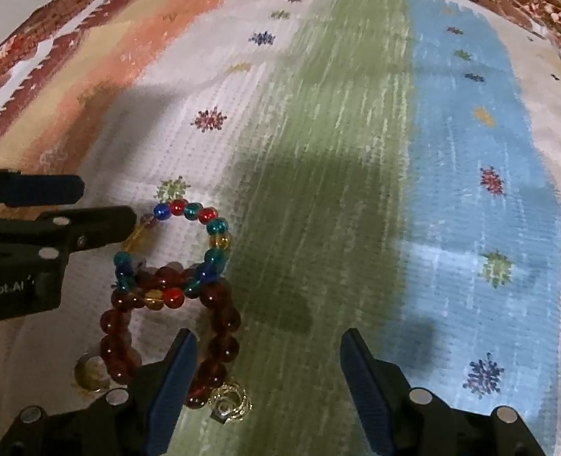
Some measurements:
What distance separates the spot at [435, 185] from the camera? Measure in cm.
Answer: The spot at [435, 185] is at a depth of 16.7 cm.
How far does the camera sit from the spot at [443, 239]? Measure in cm.
Answer: The camera depth at the spot at [443, 239] is 15.2 cm.
Nearer to camera: the spot at [330, 216], or the spot at [64, 43]?
Answer: Depth-wise, of the spot at [330, 216] and the spot at [64, 43], the nearer is the spot at [330, 216].
Roughly how far is the spot at [274, 232] from the spot at [64, 43] in the actual scene? Measure in cm.
Answer: distance from the spot at [274, 232] to the spot at [64, 43] is roughly 45.1 cm
